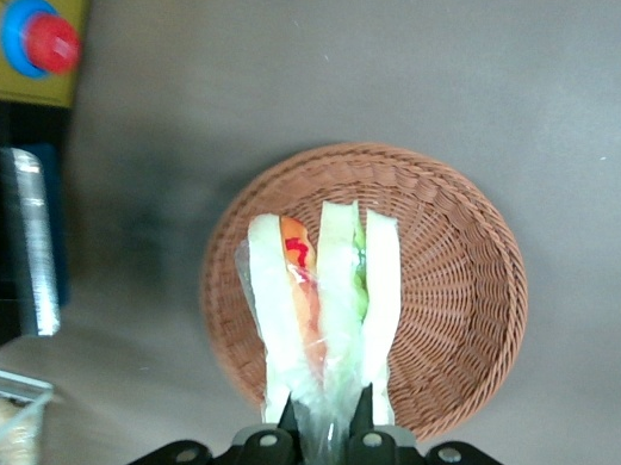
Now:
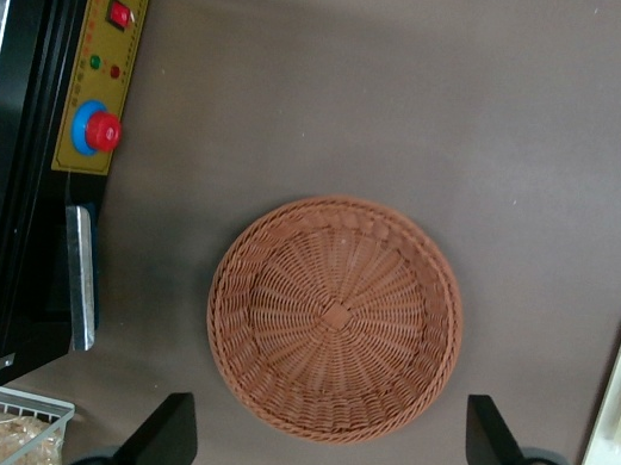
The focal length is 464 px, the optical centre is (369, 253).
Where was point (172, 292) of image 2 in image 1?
[159, 259]
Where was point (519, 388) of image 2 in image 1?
[582, 388]
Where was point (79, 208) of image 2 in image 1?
[17, 150]
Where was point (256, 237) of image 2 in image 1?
[263, 196]
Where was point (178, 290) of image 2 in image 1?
[166, 256]
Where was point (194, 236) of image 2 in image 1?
[185, 190]
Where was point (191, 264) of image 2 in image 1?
[181, 224]
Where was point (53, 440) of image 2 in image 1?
[24, 429]
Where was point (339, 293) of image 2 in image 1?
hidden
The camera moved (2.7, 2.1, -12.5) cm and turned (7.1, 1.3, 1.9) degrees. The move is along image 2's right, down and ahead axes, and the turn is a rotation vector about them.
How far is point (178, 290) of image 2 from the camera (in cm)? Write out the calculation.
Same point in image 1: (166, 256)
Lens distortion: small
Without the rotation = (166, 256) rotated by (-7.1, -1.3, -1.9) degrees = (152, 321)
Parallax in y = 321 − 290 = 31 px
Pixels from centre = 321 − 253 = 68 px
Depth = (focal length × move down − pixels from centre × move ahead) ÷ parallax = (464 × 2.1 − 68 × (-12.5)) ÷ 31 = (974.4 − (-850)) ÷ 31 = 1824.4 ÷ 31 = 58.9 cm
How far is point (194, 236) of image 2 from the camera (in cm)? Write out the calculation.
Same point in image 1: (185, 190)
Lens distortion: small
Without the rotation = (185, 190) rotated by (-7.1, -1.3, -1.9) degrees = (173, 254)
Parallax in x = 173 − 194 = -21 px
Pixels from centre = 173 − 369 = -196 px
Depth = (focal length × move right − pixels from centre × move ahead) ÷ parallax = (464 × 2.7 − (-196) × (-12.5)) ÷ (-21) = (1252.8 − 2450) ÷ (-21) = -1197.2 ÷ (-21) = 57.0 cm
